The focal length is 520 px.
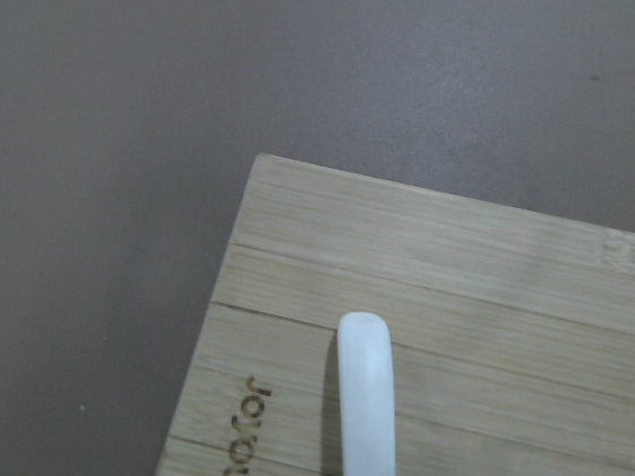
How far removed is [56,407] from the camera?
0.181 meters

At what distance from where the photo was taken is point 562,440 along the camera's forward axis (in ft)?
0.555

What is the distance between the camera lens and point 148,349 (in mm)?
190

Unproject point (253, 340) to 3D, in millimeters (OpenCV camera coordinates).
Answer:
(-21, 35, 176)

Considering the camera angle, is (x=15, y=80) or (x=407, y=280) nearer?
(x=407, y=280)

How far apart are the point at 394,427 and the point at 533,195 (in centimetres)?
11.7

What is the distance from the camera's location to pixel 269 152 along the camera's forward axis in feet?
0.734

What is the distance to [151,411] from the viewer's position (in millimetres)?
182

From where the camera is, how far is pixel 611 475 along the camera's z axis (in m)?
0.166

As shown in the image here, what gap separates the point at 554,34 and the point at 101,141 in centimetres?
22.1

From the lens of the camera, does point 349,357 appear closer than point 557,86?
Yes

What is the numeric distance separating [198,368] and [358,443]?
57mm

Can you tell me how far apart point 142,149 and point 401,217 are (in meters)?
0.113

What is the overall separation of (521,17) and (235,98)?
0.492 ft

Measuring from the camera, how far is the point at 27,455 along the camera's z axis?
0.574 feet

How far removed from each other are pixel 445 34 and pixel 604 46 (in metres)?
0.079

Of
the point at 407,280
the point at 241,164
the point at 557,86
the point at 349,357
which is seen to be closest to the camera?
the point at 349,357

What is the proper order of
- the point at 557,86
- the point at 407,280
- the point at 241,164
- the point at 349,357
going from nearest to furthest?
1. the point at 349,357
2. the point at 407,280
3. the point at 241,164
4. the point at 557,86

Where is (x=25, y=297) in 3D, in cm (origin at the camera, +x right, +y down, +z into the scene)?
(-10.9, 2.2, 19.5)

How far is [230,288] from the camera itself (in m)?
0.183

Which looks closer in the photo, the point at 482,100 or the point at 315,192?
the point at 315,192

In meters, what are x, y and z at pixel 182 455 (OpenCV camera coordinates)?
(-0.042, 0.067, 0.162)

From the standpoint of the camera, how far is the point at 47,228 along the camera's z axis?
0.206 meters
